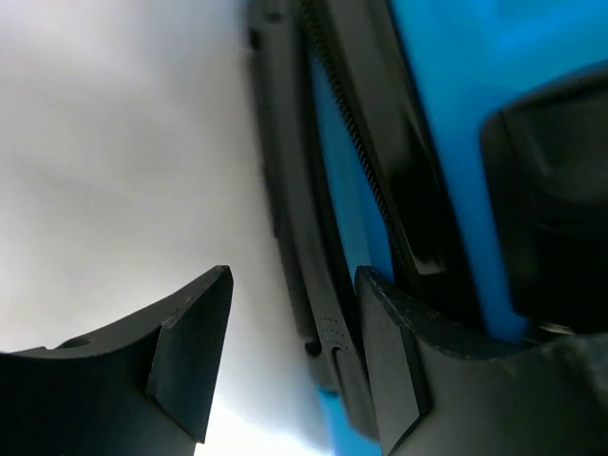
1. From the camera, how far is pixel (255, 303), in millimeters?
210 mm
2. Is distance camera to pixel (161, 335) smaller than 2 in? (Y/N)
N
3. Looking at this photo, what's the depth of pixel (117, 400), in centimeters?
6.2 cm
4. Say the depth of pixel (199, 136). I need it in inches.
7.7 in
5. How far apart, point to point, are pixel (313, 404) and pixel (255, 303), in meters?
0.078 m
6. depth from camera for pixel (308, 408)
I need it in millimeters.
229 mm
